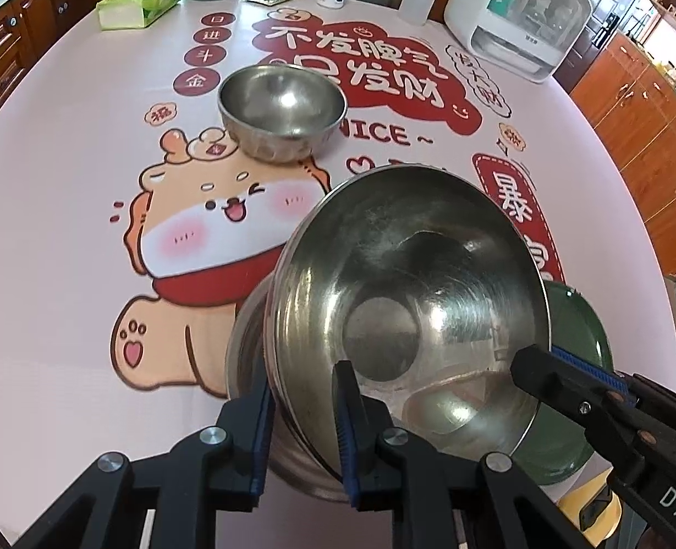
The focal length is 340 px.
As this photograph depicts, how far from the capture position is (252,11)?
0.436 m

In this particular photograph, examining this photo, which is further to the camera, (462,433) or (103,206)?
(103,206)

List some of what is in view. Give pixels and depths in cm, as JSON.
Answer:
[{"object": "tilted steel bowl", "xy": [407, 300], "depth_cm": 16.2}]

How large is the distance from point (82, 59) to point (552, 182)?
715mm

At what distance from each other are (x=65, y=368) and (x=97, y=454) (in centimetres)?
6.7

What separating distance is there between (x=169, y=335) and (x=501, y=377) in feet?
0.673

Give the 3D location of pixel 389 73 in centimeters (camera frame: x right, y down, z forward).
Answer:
(7.9, -28.4, 41.7)

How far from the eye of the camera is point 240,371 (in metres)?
0.161

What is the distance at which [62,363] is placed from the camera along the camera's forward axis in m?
0.178

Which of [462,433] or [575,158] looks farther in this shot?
[575,158]

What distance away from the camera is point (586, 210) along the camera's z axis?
42.1cm

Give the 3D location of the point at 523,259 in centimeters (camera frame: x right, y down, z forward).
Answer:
(8.6, -0.8, 13.9)

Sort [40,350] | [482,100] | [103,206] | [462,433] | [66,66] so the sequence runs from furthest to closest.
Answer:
[482,100], [66,66], [103,206], [40,350], [462,433]

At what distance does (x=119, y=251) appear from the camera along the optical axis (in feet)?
0.734

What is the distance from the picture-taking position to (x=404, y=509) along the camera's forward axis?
56mm

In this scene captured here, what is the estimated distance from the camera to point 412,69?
1.454ft

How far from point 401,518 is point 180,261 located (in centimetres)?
23.1

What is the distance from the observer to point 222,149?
0.287 meters
